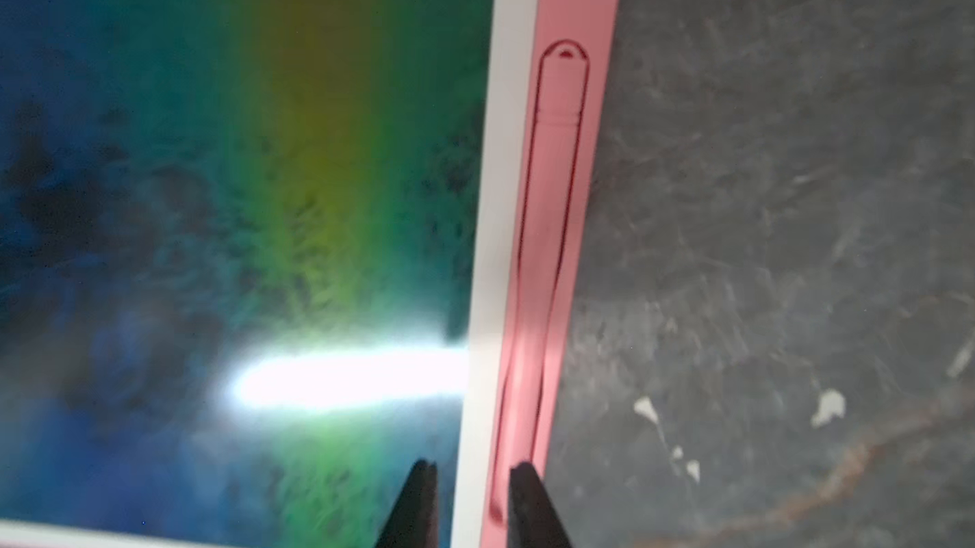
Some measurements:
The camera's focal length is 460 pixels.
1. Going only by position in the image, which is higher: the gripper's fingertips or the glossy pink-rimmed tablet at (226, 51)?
the glossy pink-rimmed tablet at (226, 51)
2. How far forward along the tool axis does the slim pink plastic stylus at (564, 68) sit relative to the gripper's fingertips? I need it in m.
0.036
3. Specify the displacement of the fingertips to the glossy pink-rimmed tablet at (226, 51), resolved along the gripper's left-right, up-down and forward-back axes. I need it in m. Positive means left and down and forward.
0.055, -0.074, 0.039
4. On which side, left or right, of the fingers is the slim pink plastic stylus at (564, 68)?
right
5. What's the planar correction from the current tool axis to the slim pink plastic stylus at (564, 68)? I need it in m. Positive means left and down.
-0.016, -0.071
